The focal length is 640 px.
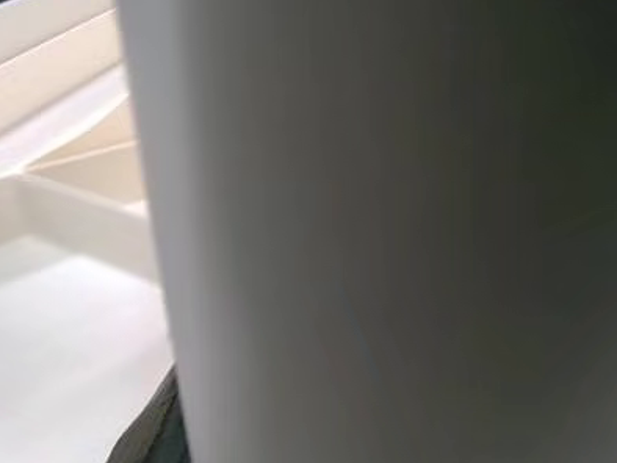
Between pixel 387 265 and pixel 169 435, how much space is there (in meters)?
0.033

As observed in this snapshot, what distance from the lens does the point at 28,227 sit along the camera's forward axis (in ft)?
0.993

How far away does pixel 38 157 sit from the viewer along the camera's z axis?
13.26 inches

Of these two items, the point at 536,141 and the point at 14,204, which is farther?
the point at 14,204

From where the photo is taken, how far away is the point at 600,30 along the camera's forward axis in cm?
4.1

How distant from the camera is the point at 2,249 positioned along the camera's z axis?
29.1cm

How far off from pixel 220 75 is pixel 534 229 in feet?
0.085

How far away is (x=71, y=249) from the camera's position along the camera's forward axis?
30.1cm

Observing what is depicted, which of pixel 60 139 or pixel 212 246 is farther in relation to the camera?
pixel 60 139

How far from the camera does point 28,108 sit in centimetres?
37.3

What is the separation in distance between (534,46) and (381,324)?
23 millimetres

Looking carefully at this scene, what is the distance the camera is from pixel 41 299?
274 millimetres

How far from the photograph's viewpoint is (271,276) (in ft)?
0.168

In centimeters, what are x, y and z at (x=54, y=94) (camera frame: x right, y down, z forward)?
(-15.3, -8.2, 39.1)

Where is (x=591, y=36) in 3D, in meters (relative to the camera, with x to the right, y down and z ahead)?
(0.019, -0.013, 0.041)

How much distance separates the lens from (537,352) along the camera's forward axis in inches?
1.91

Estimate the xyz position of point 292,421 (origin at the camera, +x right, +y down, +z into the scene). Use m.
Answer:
(-0.001, 0.017, 0.056)

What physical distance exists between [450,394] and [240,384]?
0.019m

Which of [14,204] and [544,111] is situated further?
[14,204]

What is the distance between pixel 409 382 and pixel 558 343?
0.040 ft

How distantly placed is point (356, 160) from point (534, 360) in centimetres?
2.1
